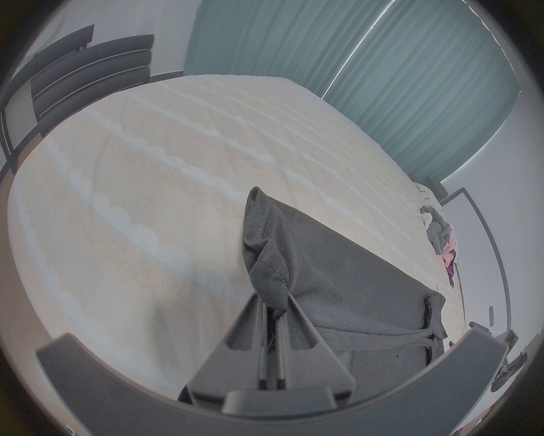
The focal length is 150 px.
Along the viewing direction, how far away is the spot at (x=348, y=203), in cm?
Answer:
About 22.2 centimeters
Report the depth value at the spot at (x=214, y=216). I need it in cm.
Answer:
About 11.8 centimeters
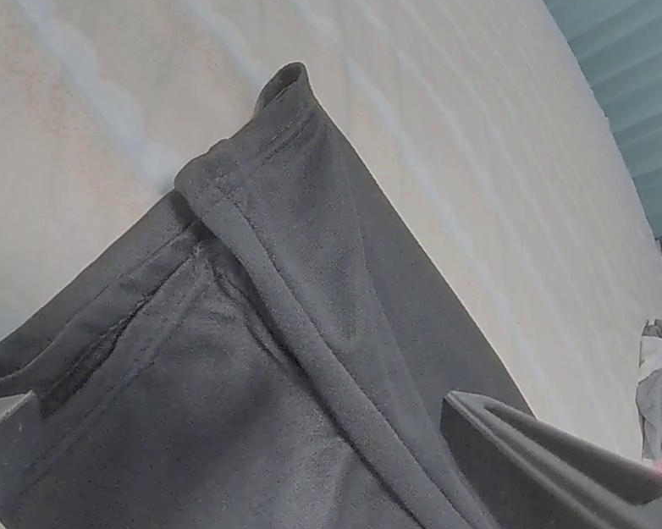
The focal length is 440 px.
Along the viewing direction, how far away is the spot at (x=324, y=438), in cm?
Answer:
About 17.4 centimeters
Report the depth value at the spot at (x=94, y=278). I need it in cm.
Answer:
About 12.2 centimeters
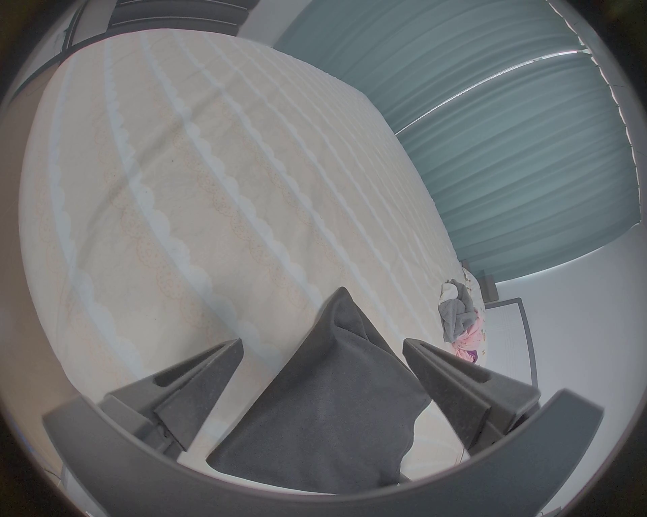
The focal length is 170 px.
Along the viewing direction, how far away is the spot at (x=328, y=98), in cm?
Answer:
About 40.2 centimeters
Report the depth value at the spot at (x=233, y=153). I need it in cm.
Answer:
About 16.3 centimeters
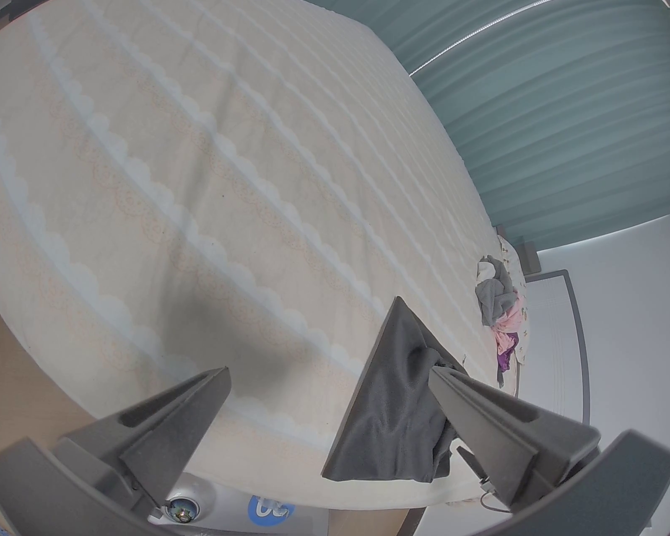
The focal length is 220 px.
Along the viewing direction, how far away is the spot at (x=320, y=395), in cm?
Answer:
About 17.4 centimeters
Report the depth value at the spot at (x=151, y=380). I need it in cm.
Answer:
About 9.8 centimeters
